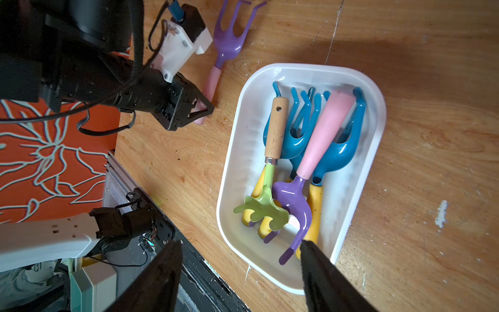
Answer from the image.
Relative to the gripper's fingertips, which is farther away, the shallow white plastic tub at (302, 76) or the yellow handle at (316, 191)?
The shallow white plastic tub
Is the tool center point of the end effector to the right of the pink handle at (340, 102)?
No
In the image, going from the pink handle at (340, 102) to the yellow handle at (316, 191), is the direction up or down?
Down
